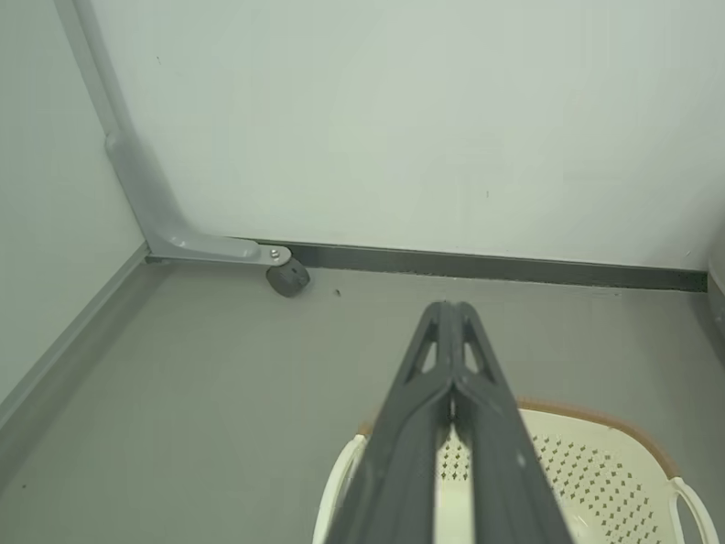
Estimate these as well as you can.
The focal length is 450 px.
- Looking at this photo, what's the depth of the basket at pixel 600,492, in cm? Digits only.
= 43.3
- Please give distance of the spot at 313,135 from the spot at 135,419. In cm, please. Digits only.
= 44.3
